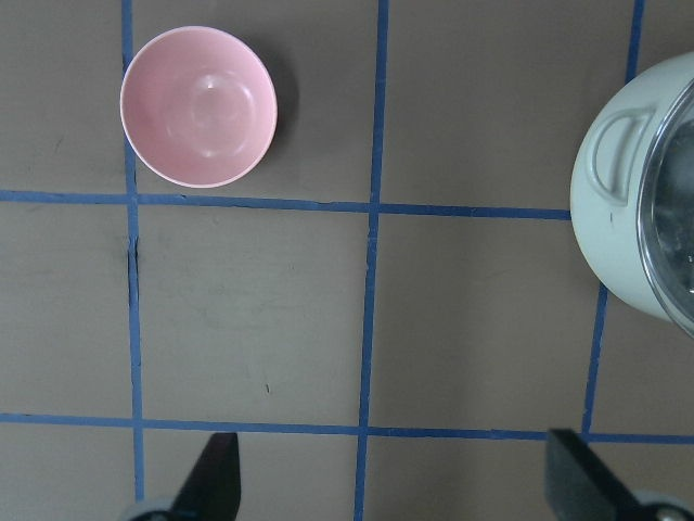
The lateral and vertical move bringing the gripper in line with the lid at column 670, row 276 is two hundred thirty-seven millimetres to the right and twenty-two millimetres up.
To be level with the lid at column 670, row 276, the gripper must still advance two hundred thirty-two millimetres.
